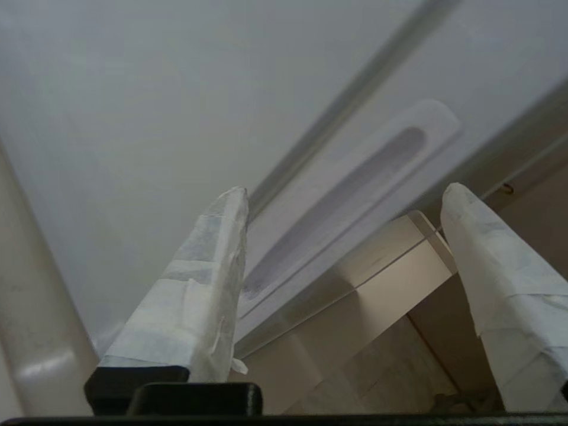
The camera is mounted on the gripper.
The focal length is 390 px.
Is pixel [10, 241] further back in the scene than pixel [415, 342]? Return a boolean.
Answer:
false
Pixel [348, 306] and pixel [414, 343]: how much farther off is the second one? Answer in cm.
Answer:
152.4 centimeters
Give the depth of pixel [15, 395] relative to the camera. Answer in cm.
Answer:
28.0 centimeters
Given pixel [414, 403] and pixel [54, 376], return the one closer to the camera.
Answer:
pixel [54, 376]
